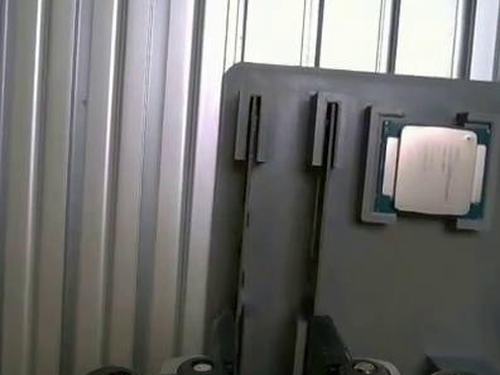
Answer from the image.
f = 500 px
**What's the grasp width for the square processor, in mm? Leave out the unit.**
46

